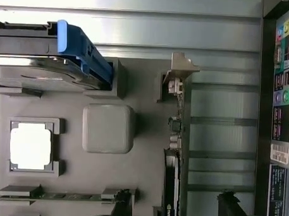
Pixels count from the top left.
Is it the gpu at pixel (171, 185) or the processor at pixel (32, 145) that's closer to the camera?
The gpu
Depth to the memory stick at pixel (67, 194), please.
About 27.7 centimeters
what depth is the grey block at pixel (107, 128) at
About 14.5 centimeters
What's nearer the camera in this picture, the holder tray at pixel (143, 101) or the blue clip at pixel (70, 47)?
The blue clip
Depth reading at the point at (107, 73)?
About 23.3 centimeters
